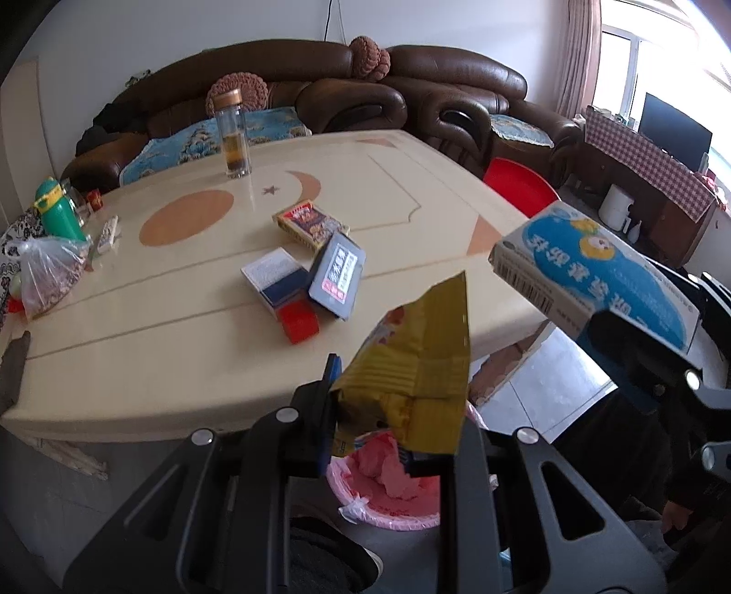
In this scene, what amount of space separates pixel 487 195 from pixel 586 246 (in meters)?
0.484

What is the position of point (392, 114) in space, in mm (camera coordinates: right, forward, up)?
(127, 1115, 837)

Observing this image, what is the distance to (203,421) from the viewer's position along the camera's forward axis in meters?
0.223

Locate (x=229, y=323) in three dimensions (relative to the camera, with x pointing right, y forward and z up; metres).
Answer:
(-0.151, 0.284, -0.032)

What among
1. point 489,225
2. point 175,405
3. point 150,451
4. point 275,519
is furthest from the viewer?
point 150,451

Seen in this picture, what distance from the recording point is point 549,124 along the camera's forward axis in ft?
4.720

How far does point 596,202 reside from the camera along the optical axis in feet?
5.557

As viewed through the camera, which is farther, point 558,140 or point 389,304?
point 558,140

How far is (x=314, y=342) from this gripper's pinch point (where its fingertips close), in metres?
0.153

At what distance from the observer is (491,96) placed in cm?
163.4

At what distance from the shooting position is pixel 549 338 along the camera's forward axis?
830mm

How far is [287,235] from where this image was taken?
0.396 m

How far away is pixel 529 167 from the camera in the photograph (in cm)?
150.2

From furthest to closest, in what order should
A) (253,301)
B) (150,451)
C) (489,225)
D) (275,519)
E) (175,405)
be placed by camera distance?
1. (150,451)
2. (489,225)
3. (253,301)
4. (175,405)
5. (275,519)

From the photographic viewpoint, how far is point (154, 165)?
902 millimetres

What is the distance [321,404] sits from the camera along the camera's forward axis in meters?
0.084

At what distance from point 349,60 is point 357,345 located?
187.9cm

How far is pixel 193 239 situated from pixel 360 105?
104.4 centimetres

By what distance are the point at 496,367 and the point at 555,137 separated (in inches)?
73.33

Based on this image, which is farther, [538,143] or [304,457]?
[538,143]

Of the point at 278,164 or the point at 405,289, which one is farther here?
the point at 278,164

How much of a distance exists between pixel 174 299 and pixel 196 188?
36.2 centimetres

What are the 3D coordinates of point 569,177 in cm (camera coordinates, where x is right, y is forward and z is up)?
(181.5, 184.7, 103.6)

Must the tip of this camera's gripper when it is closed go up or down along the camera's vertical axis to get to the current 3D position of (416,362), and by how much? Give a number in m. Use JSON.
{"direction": "up", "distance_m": 0.020}

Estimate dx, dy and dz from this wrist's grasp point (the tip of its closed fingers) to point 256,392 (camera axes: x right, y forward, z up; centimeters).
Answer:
(-9.9, 10.3, -5.6)

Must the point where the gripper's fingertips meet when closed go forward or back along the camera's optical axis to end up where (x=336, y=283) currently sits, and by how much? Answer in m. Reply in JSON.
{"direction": "forward", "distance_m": 0.149}

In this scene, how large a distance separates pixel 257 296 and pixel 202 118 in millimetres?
1556
